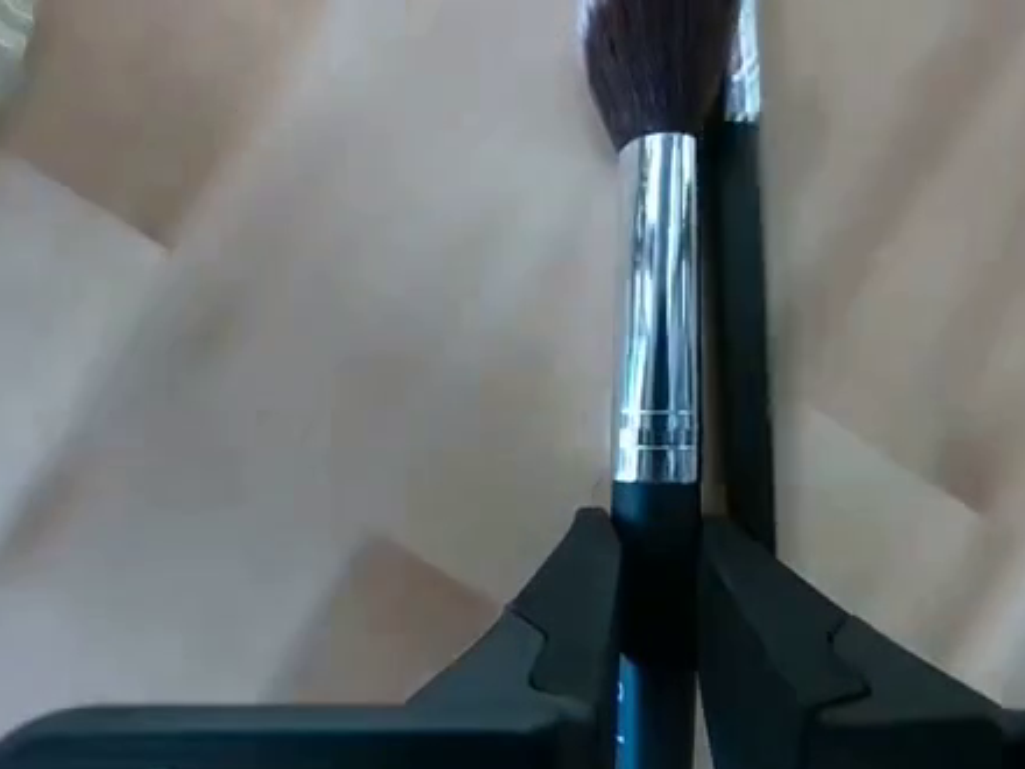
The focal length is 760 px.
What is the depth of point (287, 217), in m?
0.097
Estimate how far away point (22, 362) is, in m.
0.096
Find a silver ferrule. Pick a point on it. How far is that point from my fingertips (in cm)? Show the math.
Where the fingertips would meet: at (667, 558), depth: about 11.0 cm
Silver ferrule: at (655, 446), depth: about 9.5 cm
Ahead = object depth - fingertip depth = 9.5 - 11.0 = -1.5 cm
Right of the fingertips: about -0.3 cm
Down from the fingertips: about -1.7 cm
Total distance = sqrt(ahead^2 + right^2 + down^2) = sqrt((-1.5)^2 + (-0.3)^2 + (-1.7)^2) = 2.3 cm
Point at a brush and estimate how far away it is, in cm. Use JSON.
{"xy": [655, 43], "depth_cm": 9.2}
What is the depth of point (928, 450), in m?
0.106
